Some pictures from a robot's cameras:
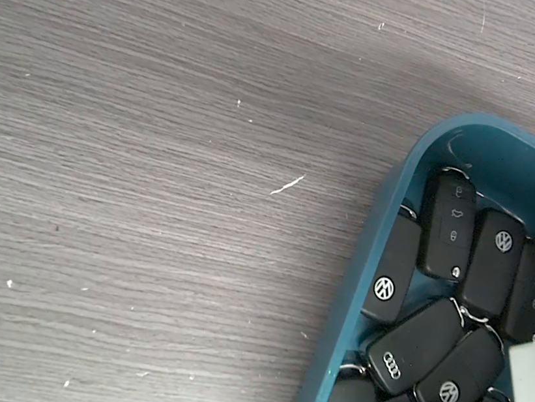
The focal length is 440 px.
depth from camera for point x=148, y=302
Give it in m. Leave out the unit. 0.251
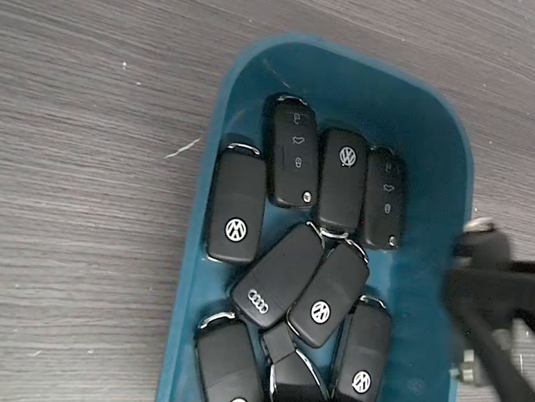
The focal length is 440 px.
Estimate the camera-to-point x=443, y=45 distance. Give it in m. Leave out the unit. 0.365
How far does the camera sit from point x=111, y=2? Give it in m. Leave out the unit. 0.271
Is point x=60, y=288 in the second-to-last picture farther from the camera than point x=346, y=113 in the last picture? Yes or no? no
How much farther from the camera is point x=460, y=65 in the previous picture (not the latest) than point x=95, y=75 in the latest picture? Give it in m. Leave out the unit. 0.049
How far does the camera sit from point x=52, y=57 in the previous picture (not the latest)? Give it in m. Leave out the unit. 0.258
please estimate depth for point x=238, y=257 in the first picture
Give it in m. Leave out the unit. 0.264
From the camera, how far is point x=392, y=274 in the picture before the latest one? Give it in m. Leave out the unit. 0.254
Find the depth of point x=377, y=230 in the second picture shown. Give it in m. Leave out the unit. 0.290
